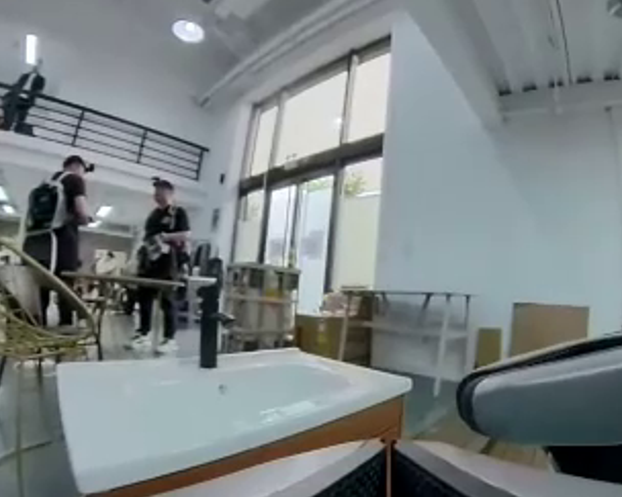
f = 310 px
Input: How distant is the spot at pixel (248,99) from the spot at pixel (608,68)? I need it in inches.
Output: Approx. 234.6 inches.
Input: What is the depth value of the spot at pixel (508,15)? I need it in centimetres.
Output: Approx. 159.0 centimetres.
